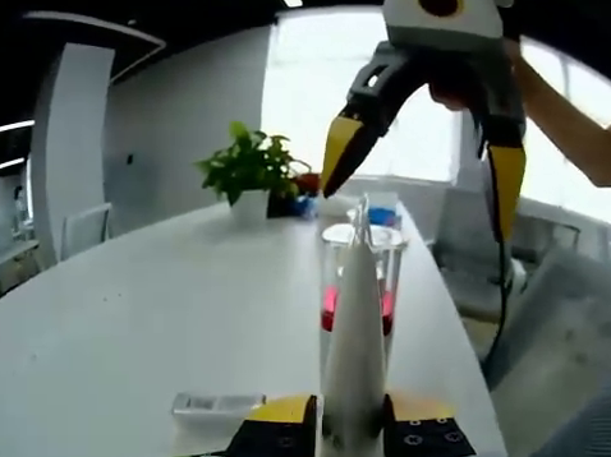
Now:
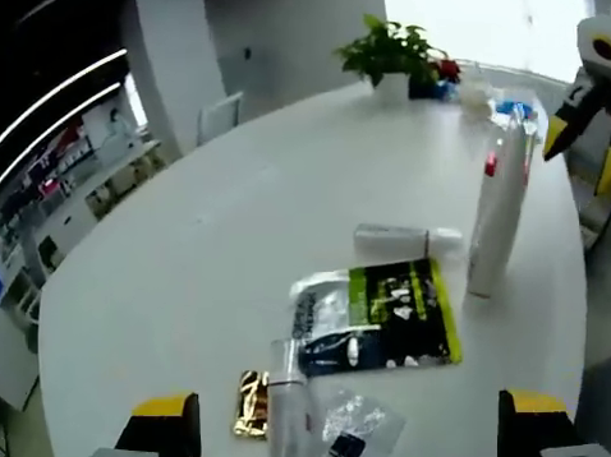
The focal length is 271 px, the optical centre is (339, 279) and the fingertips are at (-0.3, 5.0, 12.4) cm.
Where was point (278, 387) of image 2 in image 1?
out of view
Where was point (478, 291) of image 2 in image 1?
out of view
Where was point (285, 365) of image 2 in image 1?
out of view
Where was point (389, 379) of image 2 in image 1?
out of view
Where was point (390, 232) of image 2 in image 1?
[213, 408]
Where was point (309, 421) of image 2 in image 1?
out of view
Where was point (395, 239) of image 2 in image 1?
[219, 417]
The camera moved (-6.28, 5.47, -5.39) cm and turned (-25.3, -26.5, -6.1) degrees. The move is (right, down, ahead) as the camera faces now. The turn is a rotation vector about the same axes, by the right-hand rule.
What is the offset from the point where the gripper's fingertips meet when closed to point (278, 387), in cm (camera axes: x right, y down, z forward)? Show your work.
Match in image 1: out of view, so can't triangulate
Depth by eye ~ 18.8 cm
Right of the camera ~ -4.6 cm
Down from the camera ~ 8.1 cm
Offset = (right, down, depth) - fingertips = (-4.6, 8.1, 18.8) - (-0.3, 5.0, 12.4) = (-4.3, 3.1, 6.4) cm
If I closed now, would that point be between the fingertips? no
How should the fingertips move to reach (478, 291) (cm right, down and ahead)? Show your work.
Match in image 1: out of view, so can't triangulate
Depth by eye ~ 20.6 cm
Right of the camera ~ 11.7 cm
Down from the camera ~ 1.0 cm
Offset = (right, down, depth) - fingertips = (11.7, 1.0, 20.6) - (-0.3, 5.0, 12.4) = (12.0, -4.0, 8.2) cm
If I closed now, would that point be between the fingertips? no
